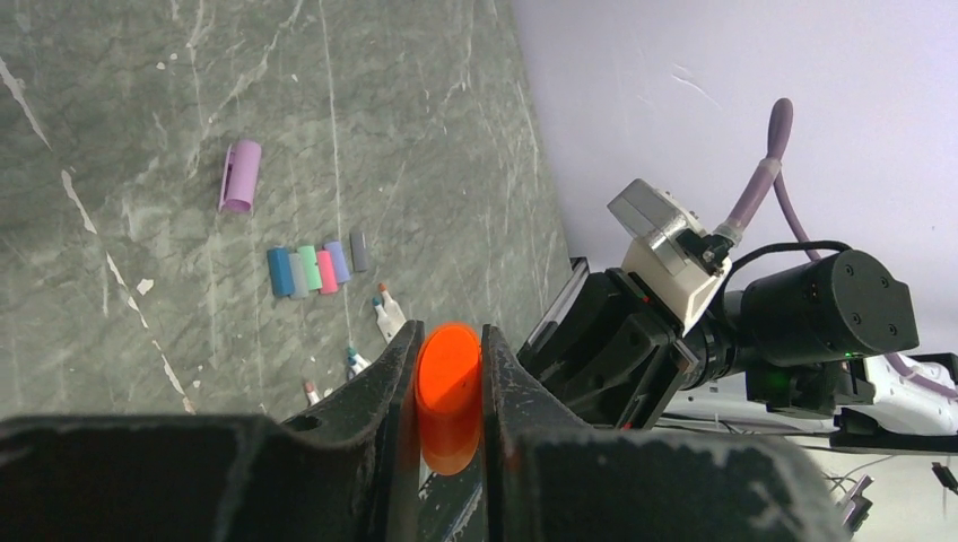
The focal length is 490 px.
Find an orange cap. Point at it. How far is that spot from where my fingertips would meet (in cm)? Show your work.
Where the fingertips would meet: pixel (457, 331), depth ≈ 14.9 cm
Orange cap: pixel (447, 366), depth ≈ 10.5 cm
Ahead = object depth - fingertip depth = 10.5 - 14.9 = -4.4 cm
Right of the fingertips ≈ 0.0 cm
Down from the fingertips ≈ 0.2 cm
Distance = sqrt(ahead^2 + right^2 + down^2) = sqrt((-4.4)^2 + 0.0^2 + 0.2^2) = 4.4 cm
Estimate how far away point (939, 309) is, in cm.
66.2
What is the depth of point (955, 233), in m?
0.616
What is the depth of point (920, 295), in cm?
66.6
